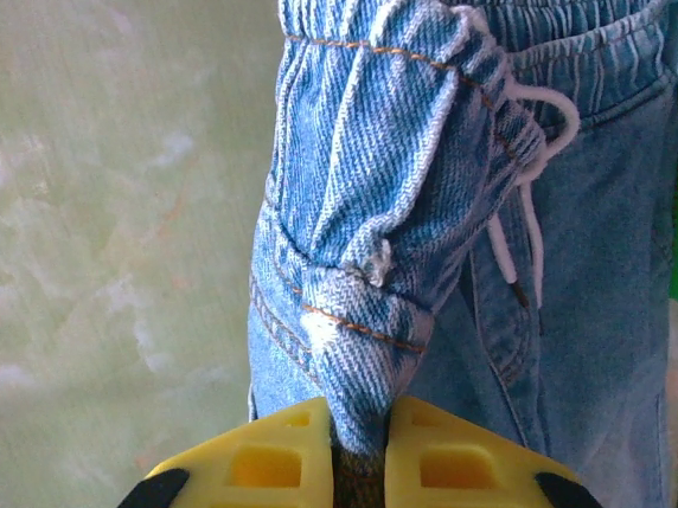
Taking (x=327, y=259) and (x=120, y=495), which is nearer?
(x=327, y=259)

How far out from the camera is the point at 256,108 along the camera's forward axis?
0.640 feet

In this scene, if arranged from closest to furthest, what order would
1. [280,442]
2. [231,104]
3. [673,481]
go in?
[280,442] < [231,104] < [673,481]

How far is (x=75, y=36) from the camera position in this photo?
16.0cm

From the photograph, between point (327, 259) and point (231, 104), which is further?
point (231, 104)

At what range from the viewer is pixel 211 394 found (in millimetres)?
205

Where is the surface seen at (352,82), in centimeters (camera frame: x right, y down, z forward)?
(0.3, -3.3, 8.8)

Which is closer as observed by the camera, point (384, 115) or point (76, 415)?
point (384, 115)

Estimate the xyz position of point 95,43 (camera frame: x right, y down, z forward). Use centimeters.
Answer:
(-8.5, -7.4, 16.3)

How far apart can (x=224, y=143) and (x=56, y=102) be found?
59 millimetres

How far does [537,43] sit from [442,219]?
0.648ft

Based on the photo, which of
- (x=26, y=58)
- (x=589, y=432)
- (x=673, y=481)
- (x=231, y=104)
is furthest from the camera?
(x=673, y=481)

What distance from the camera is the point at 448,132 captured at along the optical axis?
86 millimetres

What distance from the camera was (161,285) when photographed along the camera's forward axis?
187mm

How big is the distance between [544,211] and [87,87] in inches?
9.36

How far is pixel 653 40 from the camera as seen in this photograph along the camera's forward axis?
0.845ft

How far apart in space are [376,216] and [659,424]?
0.428 metres

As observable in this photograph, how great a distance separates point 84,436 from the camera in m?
0.182

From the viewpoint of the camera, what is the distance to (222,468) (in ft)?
0.209

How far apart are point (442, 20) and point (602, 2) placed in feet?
0.762

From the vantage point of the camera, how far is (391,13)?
0.084m

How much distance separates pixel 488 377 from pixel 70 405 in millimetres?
197

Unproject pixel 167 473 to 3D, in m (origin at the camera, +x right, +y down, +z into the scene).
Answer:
(-0.023, 0.029, 0.063)
